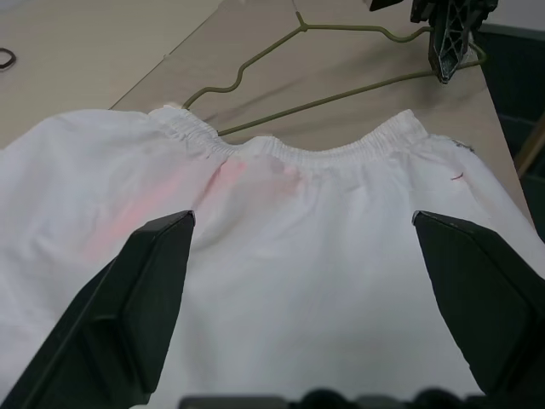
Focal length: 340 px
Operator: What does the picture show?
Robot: A white garment with an elastic waist and pinkish marks lies on a table near a hanger, with dark gripper jaws in the foreground.
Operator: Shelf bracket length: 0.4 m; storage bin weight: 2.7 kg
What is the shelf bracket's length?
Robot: 0.4 m
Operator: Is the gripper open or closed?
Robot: The gripper is open.
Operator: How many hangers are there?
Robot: One hanger
Operator: Along the viewing direction, how far away is the bunched waistband at pixel (341, 149) (cm)?
Robot: about 26.8 cm
